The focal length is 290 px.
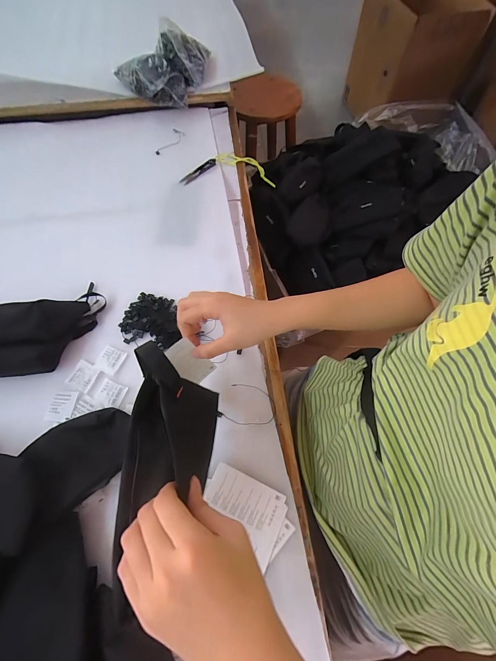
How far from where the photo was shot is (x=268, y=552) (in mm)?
333

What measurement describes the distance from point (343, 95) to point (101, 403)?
2.563m

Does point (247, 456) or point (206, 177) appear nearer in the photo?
point (247, 456)

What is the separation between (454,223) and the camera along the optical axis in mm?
279

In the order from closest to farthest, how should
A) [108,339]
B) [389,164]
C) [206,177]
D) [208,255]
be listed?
[108,339], [208,255], [206,177], [389,164]

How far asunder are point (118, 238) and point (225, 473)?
0.447 meters

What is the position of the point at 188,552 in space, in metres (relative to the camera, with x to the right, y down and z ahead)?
(-0.037, 0.138, 0.182)

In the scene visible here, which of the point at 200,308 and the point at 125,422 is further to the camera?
the point at 125,422

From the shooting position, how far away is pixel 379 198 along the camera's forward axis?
81.5cm

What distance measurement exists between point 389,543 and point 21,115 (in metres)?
1.057

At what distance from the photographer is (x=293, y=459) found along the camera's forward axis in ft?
1.270

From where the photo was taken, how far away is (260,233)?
0.754 metres

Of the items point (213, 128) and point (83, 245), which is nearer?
point (83, 245)

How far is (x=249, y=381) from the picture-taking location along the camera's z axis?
1.395ft

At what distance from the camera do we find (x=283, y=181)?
730mm

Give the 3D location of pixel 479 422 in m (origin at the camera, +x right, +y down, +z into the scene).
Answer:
(0.166, 0.066, 0.211)

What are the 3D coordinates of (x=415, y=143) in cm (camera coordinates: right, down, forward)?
(50.1, -56.3, 88.0)

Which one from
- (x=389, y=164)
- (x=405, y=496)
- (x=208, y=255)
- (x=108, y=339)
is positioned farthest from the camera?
(x=389, y=164)

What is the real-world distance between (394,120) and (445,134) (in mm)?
161

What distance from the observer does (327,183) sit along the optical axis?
0.809m

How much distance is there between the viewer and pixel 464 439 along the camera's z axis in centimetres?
22.3

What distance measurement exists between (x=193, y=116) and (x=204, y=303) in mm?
618

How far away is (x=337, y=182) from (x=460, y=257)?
25.31 inches
